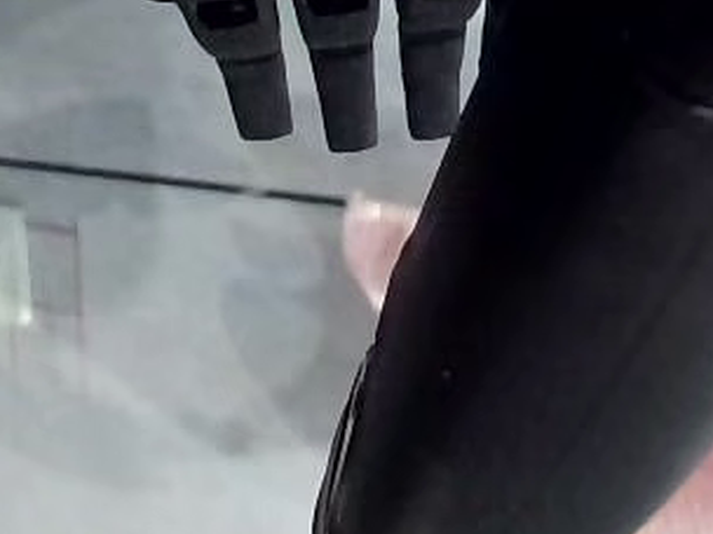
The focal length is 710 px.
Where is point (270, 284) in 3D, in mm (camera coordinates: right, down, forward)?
(-54, 10, 458)

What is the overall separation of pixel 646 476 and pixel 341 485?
33mm

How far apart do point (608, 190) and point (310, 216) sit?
38.8 cm

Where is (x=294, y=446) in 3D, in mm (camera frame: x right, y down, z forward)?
(-40, 117, 484)

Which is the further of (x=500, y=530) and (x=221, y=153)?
(x=221, y=153)

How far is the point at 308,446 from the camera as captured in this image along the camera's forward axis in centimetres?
48.0

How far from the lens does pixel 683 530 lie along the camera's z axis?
0.31m

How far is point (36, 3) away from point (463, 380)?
0.50 metres

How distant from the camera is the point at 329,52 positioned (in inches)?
6.07

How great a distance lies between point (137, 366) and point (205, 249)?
0.356 feet

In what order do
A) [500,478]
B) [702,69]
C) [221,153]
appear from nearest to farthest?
[702,69] < [500,478] < [221,153]

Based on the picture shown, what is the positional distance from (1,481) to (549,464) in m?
0.63

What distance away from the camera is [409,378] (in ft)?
0.22

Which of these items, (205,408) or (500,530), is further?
(205,408)

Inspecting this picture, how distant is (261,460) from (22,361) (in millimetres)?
205

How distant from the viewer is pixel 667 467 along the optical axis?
63 mm

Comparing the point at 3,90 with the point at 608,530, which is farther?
the point at 3,90

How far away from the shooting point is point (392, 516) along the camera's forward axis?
0.07m

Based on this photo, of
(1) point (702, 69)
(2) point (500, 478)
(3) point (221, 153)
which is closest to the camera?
(1) point (702, 69)

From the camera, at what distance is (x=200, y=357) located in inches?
19.49

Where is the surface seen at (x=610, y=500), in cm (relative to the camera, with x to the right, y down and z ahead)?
(2.3, 2.1, 6.5)

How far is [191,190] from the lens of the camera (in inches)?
18.22

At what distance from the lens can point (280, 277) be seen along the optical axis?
1.490 ft
